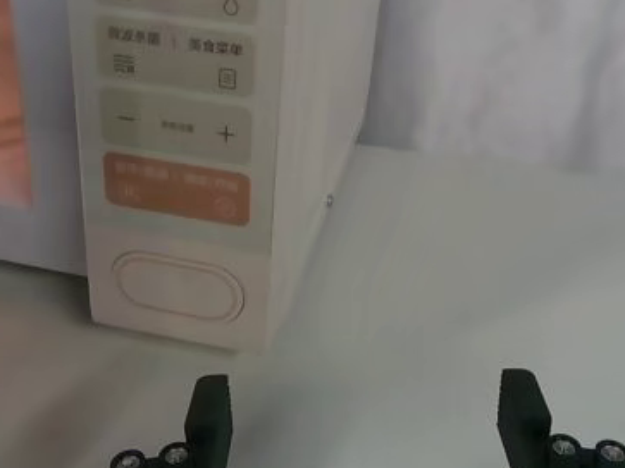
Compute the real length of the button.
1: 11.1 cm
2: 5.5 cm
2
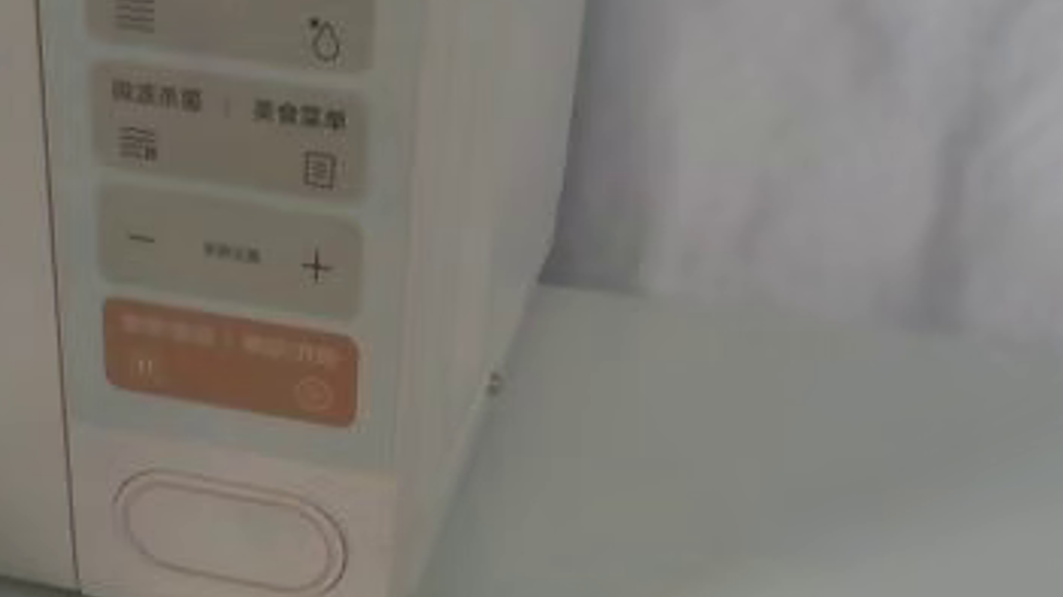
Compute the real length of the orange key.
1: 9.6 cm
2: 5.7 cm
2
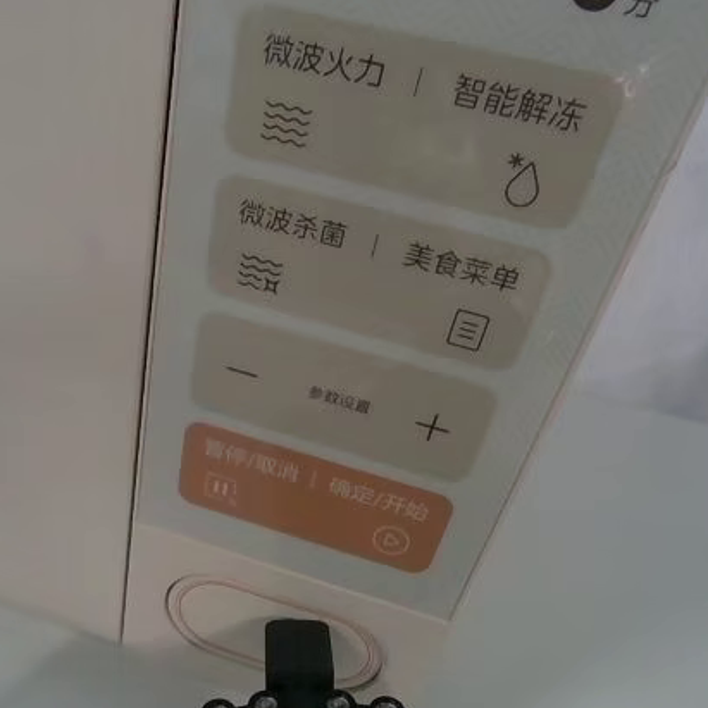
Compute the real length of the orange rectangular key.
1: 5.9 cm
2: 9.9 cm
1
